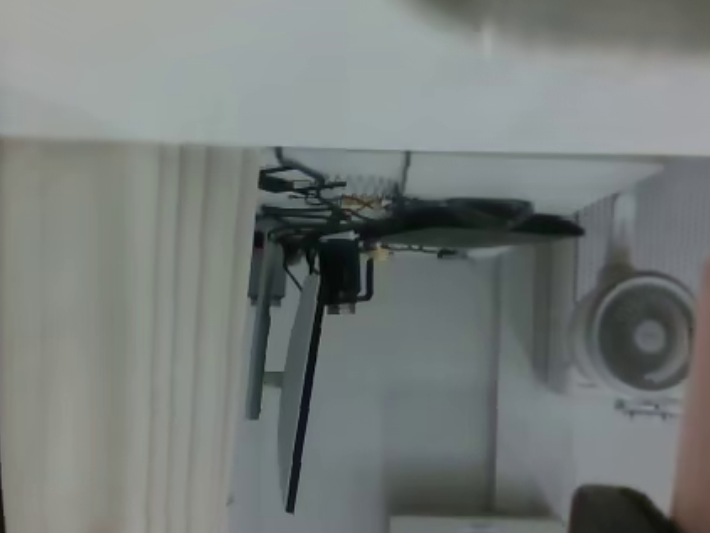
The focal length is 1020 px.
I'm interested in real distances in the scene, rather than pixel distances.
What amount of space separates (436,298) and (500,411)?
298 mm

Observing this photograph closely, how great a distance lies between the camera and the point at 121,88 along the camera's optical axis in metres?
0.49

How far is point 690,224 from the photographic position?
200.8cm

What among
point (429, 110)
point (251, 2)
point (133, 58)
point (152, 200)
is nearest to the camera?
point (251, 2)

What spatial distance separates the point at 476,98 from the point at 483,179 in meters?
0.73

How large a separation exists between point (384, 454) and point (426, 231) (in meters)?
1.01

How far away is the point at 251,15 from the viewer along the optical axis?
0.38 m

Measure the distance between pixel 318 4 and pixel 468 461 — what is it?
2.12 meters

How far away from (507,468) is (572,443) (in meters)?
0.16

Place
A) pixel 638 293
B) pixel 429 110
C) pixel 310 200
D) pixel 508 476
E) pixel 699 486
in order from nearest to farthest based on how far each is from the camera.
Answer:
pixel 699 486, pixel 429 110, pixel 310 200, pixel 638 293, pixel 508 476

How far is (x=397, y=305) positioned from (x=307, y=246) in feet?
2.08

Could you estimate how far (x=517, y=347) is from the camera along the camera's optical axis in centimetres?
238.0

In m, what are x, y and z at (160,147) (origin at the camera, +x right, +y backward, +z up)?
(-0.119, -0.620, 0.073)

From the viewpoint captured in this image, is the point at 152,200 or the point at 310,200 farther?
the point at 310,200

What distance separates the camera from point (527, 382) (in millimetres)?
2383

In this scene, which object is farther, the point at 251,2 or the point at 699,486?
the point at 251,2

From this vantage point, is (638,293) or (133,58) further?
(638,293)

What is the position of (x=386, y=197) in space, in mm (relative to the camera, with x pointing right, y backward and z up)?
(42, -1396, 94)

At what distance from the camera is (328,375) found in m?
2.40

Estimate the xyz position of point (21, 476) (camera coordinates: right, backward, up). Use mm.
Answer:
(-204, -614, -129)

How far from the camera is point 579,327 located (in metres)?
1.97

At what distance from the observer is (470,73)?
17.69 inches

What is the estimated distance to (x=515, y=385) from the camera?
2384 millimetres
